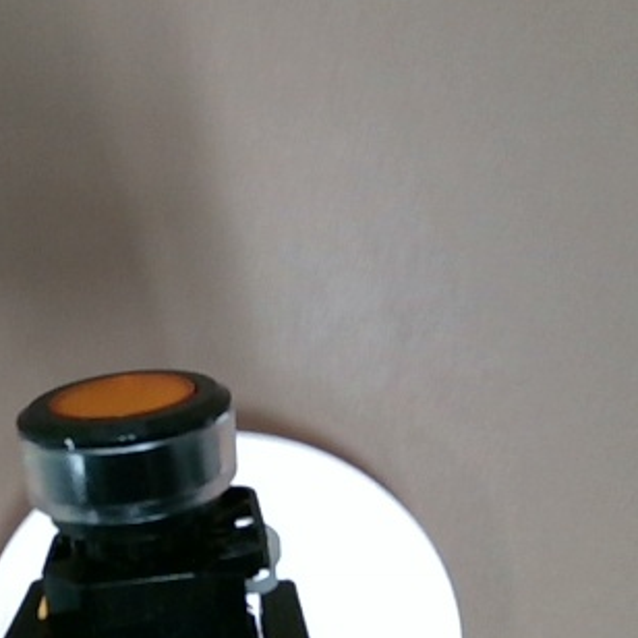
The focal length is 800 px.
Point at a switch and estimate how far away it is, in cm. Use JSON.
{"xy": [127, 450], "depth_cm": 12.1}
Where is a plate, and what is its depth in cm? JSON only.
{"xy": [390, 578], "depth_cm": 30.5}
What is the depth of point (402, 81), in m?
0.280
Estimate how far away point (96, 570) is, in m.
0.127
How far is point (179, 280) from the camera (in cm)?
29.3
